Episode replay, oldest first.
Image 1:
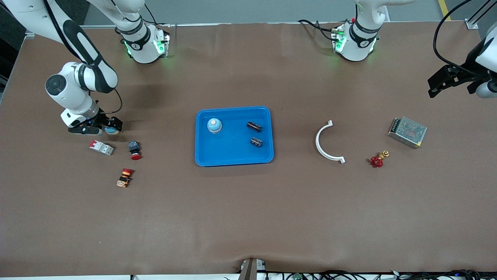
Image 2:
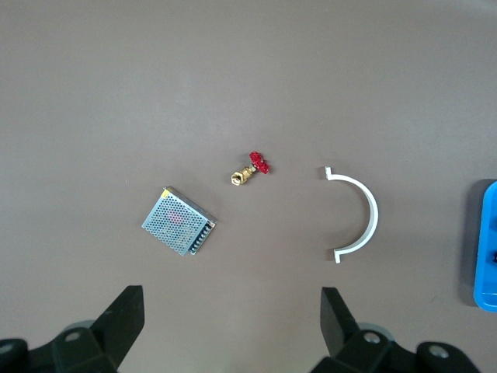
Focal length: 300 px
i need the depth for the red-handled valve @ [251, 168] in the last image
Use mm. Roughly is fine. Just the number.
610
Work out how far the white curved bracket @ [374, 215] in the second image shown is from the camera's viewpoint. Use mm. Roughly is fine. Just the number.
599
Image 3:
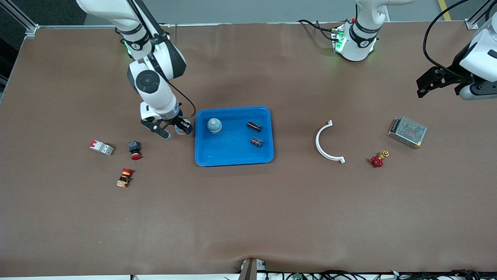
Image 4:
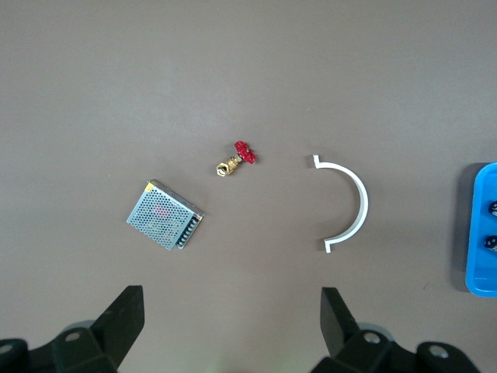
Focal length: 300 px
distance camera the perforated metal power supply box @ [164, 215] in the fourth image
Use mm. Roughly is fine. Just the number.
611
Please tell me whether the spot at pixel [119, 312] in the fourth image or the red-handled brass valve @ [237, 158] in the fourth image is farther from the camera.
red-handled brass valve @ [237, 158] in the fourth image
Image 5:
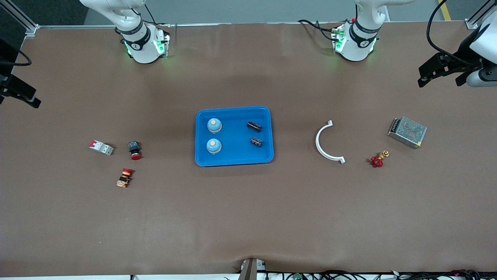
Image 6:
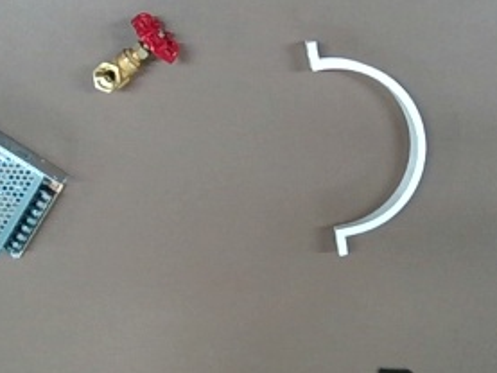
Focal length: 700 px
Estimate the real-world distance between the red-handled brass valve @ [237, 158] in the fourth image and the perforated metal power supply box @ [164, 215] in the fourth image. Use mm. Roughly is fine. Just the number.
188
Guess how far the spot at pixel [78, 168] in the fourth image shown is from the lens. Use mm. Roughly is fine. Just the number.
644
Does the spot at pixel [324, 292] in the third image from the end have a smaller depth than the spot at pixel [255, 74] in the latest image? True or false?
True
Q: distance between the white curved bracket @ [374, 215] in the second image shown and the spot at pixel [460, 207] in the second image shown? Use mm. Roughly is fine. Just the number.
177
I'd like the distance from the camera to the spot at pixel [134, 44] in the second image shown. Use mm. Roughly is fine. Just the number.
624
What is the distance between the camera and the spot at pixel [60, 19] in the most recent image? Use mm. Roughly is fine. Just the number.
618
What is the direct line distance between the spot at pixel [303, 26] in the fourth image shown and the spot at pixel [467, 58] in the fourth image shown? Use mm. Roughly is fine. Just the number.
307
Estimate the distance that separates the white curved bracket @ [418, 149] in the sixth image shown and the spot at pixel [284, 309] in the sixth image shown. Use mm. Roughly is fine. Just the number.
201
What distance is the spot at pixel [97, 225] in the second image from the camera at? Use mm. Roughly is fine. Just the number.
684
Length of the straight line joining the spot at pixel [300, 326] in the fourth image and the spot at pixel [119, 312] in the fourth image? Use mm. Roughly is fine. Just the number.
616
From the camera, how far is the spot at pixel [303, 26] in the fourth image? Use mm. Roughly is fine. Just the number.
564
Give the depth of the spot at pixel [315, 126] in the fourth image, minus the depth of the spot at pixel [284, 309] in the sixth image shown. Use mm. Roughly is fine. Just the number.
-96
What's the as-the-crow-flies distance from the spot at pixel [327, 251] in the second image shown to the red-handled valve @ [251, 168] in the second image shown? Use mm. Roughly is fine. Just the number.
239
